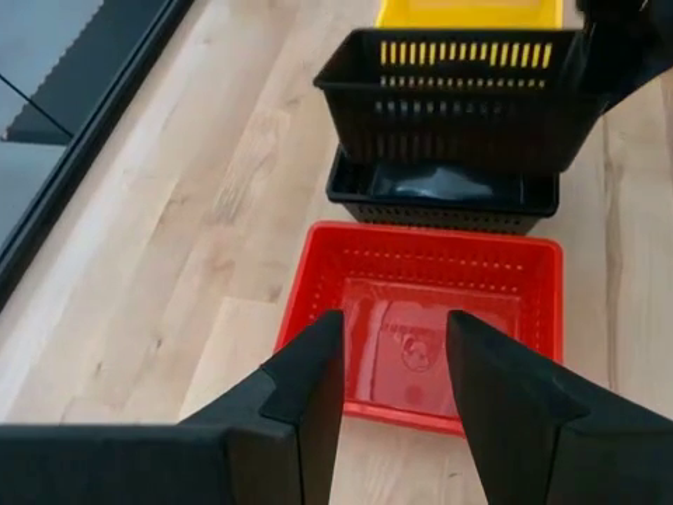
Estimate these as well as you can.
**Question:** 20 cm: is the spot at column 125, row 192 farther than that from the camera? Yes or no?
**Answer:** Yes.

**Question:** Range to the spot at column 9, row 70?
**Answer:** 224.9 cm.

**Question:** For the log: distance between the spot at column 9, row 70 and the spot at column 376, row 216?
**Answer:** 264.6 cm.

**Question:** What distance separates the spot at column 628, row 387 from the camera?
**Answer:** 27.0 cm.

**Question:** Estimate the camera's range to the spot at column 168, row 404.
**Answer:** 33.0 cm.

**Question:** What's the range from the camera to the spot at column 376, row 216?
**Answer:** 33.2 cm.

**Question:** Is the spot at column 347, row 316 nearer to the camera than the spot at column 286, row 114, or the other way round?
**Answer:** The spot at column 347, row 316.

